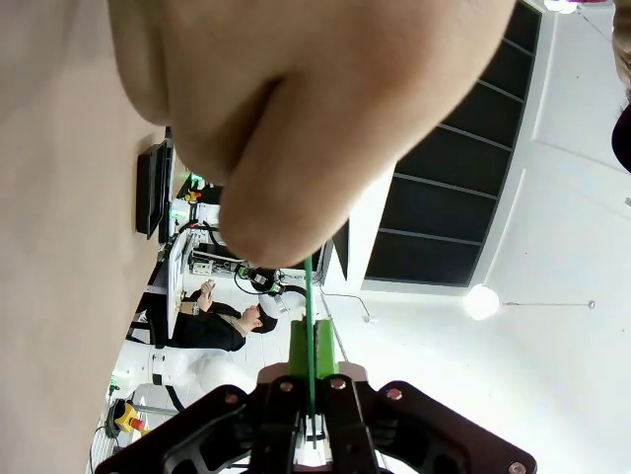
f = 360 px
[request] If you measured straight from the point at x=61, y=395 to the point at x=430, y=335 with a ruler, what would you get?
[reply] 5.13 meters.
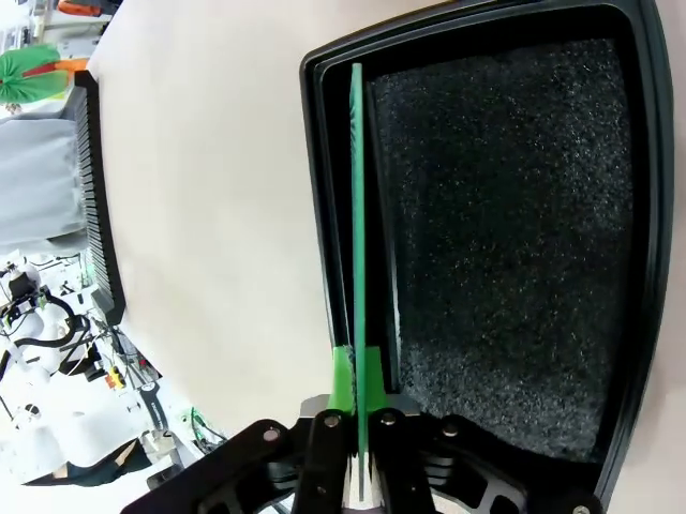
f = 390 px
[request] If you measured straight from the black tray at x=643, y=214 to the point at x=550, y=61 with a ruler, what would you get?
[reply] 0.06 meters.
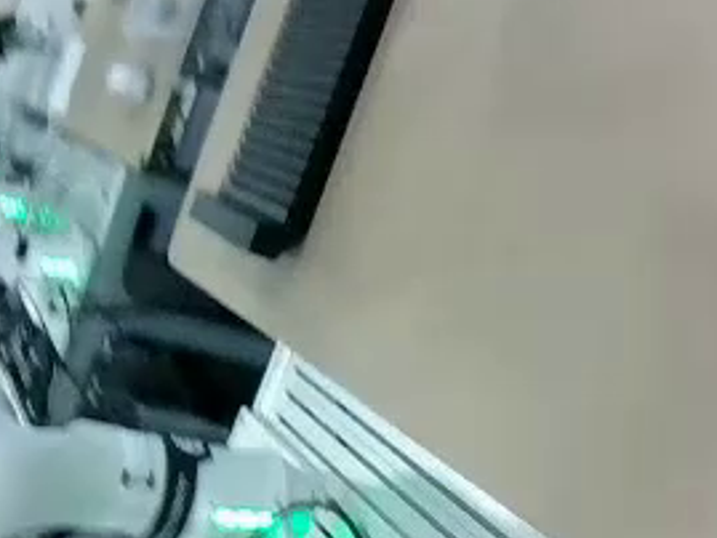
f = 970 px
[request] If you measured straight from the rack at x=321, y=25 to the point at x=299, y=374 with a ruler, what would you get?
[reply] 0.41 meters.
